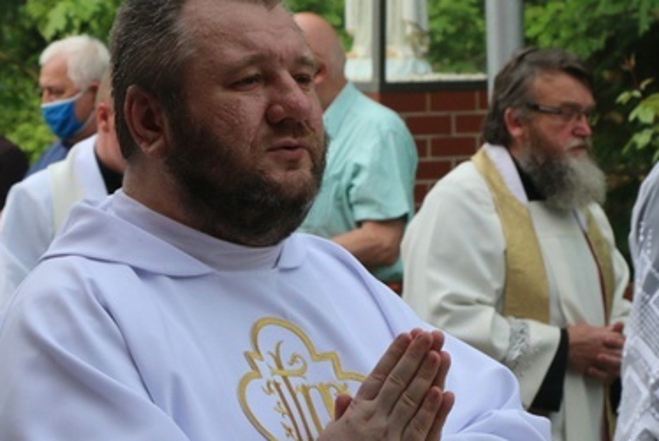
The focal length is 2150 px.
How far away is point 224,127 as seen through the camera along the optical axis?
9.62ft

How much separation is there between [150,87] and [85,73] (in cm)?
424

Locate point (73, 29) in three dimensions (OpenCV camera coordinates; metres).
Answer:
(-1.77, -1.32, 14.97)

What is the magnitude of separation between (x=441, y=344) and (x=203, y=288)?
1.20 feet

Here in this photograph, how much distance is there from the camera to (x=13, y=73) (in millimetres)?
16947

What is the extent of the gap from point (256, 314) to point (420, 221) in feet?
9.56

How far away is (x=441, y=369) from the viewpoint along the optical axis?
2884 mm

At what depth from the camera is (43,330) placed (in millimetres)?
2802

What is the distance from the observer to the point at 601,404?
592cm

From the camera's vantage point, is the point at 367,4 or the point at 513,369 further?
the point at 367,4

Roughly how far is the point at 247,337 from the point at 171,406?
0.69ft

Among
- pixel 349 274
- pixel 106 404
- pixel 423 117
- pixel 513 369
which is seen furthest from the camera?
pixel 423 117

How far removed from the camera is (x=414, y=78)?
8.59 metres

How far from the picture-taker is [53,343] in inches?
109

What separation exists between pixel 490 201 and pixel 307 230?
88 centimetres

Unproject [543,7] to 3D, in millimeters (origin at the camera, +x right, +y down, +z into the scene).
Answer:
(1359, -1347, 13636)

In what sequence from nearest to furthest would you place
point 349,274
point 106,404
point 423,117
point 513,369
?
point 106,404 < point 349,274 < point 513,369 < point 423,117

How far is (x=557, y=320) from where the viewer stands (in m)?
5.89

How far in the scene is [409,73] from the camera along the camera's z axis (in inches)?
341

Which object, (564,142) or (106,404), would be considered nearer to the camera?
(106,404)

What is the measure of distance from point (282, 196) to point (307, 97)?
142 mm

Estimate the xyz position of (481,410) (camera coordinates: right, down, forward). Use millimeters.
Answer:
(233, 289, 3270)
